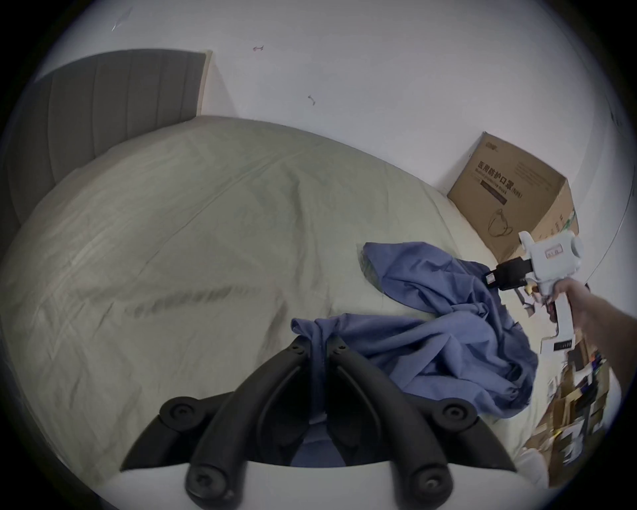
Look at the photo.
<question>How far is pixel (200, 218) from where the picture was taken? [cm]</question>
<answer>Around 20.7 cm.</answer>
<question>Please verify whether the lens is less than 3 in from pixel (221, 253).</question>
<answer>Nope.</answer>
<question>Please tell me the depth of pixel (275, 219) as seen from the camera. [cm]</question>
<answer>Around 25.0 cm.</answer>
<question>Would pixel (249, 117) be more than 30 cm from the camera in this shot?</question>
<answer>Yep.</answer>
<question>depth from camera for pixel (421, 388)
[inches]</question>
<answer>Around 5.1 in.</answer>
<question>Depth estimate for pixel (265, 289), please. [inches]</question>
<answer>Around 6.9 in.</answer>
